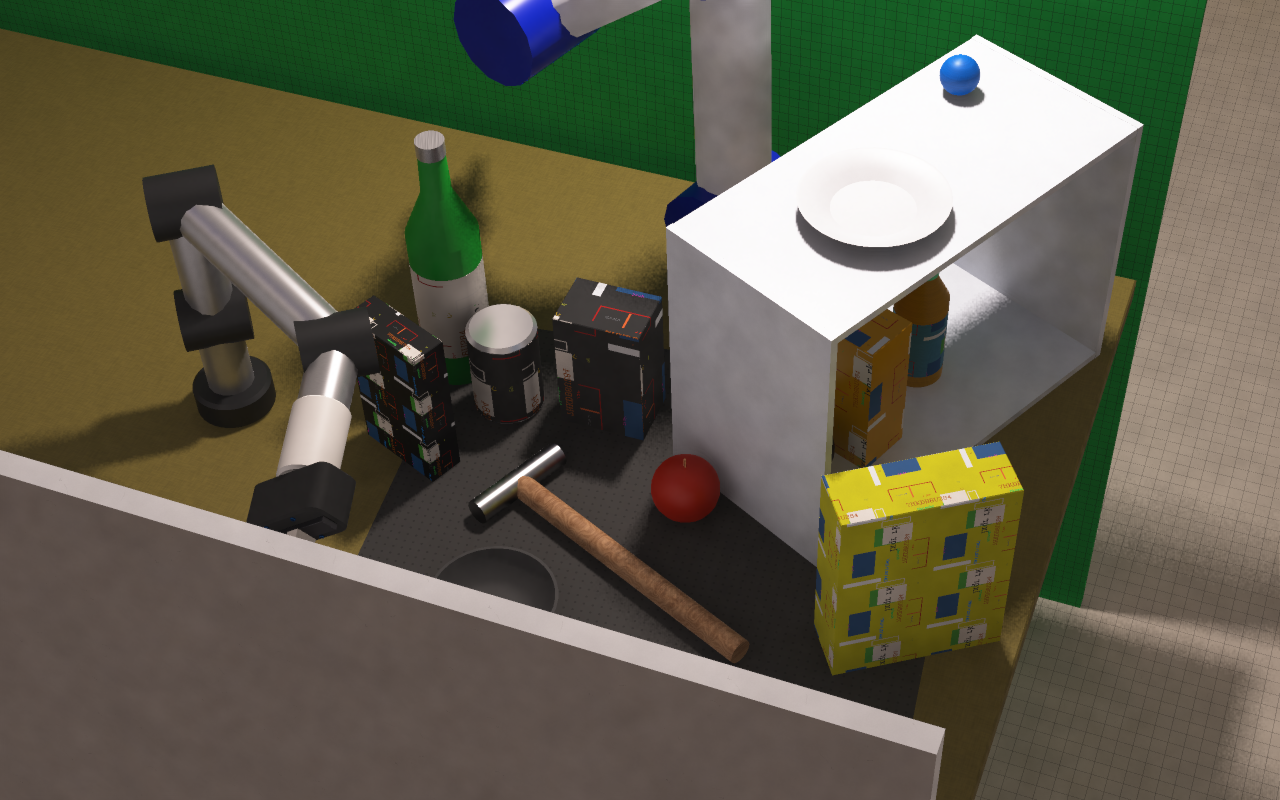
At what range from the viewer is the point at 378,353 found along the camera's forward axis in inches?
74.34

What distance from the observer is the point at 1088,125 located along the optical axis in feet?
6.06

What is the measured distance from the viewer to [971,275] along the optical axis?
84.51 inches

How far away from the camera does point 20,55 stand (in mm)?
2523

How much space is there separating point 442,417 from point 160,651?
537 mm

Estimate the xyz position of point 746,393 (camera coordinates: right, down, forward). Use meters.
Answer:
(0.100, -0.006, 1.804)

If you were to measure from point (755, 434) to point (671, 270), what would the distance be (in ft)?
0.58

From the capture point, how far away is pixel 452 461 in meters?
1.97

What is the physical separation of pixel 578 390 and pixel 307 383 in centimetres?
32.5

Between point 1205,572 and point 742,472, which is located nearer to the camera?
point 742,472

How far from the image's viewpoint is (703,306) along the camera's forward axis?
178.3 centimetres

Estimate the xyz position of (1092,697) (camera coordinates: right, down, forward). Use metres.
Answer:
(0.591, 0.388, 2.508)

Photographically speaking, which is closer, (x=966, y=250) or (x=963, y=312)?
(x=966, y=250)

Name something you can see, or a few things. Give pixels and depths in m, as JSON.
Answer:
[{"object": "can", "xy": [505, 363], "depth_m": 1.953}, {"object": "bottle", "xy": [444, 257], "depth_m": 1.935}]

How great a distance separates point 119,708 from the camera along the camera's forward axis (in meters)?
1.53

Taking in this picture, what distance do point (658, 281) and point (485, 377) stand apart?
28.8 centimetres

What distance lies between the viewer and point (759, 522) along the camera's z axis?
6.279 feet

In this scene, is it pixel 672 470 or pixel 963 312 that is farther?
pixel 963 312
